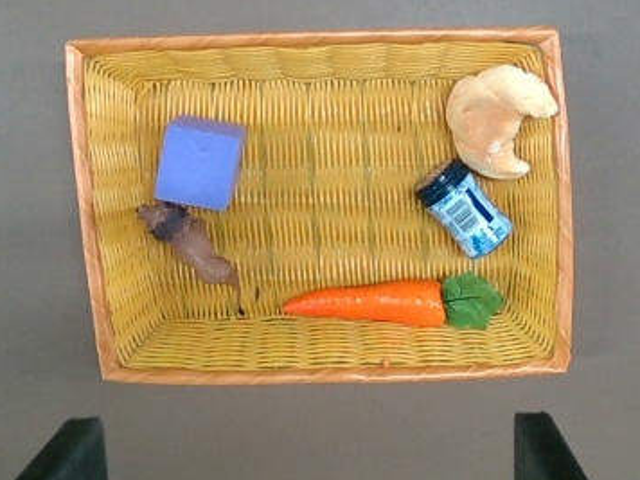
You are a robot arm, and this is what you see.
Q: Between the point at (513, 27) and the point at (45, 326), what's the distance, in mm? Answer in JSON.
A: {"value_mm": 492}
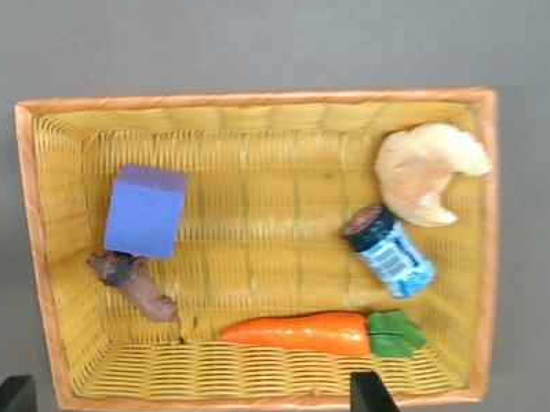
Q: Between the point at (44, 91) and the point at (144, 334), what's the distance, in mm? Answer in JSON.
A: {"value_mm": 256}
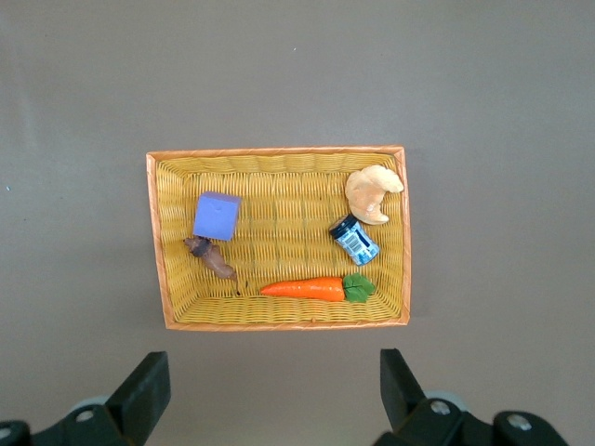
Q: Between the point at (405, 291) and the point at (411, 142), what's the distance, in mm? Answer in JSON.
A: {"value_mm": 247}
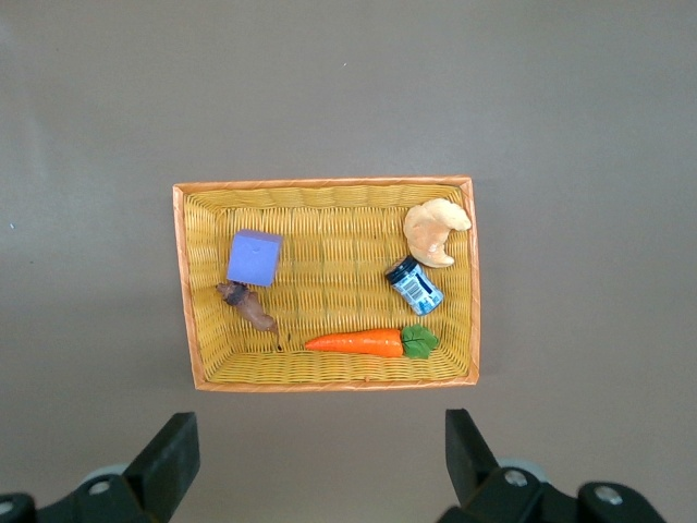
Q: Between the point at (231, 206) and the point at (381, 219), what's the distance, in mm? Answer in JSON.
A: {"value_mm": 215}
